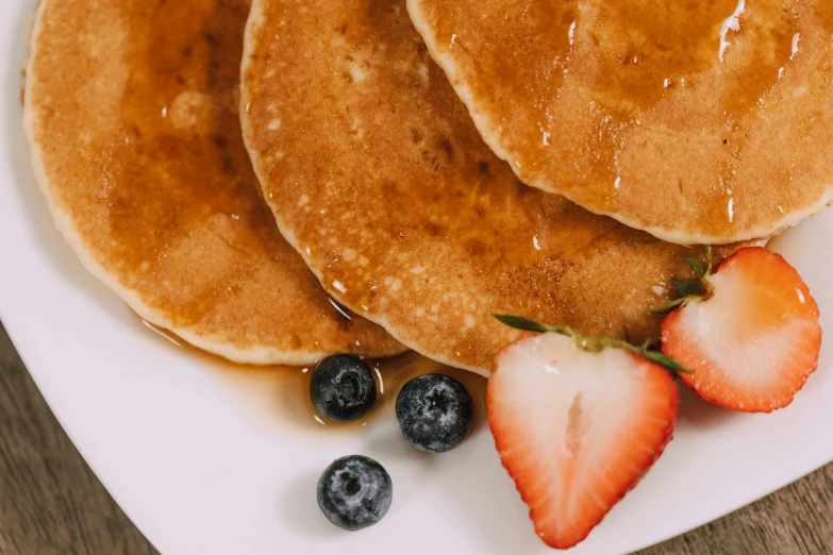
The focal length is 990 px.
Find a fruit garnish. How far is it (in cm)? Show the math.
Position in the image: (578, 425)
Edges: (569, 547), (582, 336)
Size in pixels = √((582 − 569)² + (547 − 336)²) = 211 px
Real size ≈ 4.0 cm
Depth = focal length × real size / size in pixels = 990 × 4.0 / 211 = 18.8 cm
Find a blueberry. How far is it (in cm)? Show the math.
Position in the image: (434, 413)
Edges: (411, 380), (457, 444)
Size in pixels = √((457 − 411)² + (444 − 380)²) = 79 px
Real size ≈ 1.7 cm
Depth = focal length × real size / size in pixels = 990 × 1.7 / 79 = 21.3 cm
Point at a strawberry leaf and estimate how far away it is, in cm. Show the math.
Position in the image: (522, 323)
Edges: (492, 315), (554, 330)
Size in pixels = √((554 − 492)² + (330 − 315)²) = 64 px
Real size ≈ 1.2 cm
Depth = focal length × real size / size in pixels = 990 × 1.2 / 64 = 18.6 cm
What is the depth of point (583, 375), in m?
0.19
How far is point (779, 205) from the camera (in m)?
0.20
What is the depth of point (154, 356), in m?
0.22
